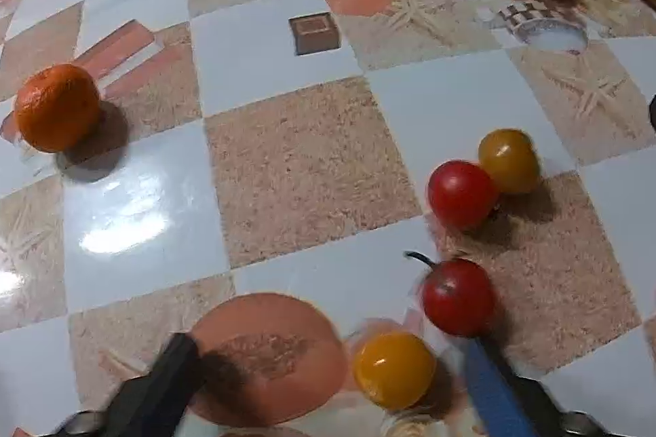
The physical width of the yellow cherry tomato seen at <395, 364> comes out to 20 mm.
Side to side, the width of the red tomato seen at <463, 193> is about 21 mm.
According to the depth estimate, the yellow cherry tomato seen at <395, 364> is 104 mm from the camera.
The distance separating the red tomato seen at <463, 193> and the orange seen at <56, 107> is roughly 151 mm.
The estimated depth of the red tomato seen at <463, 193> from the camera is 120 mm.
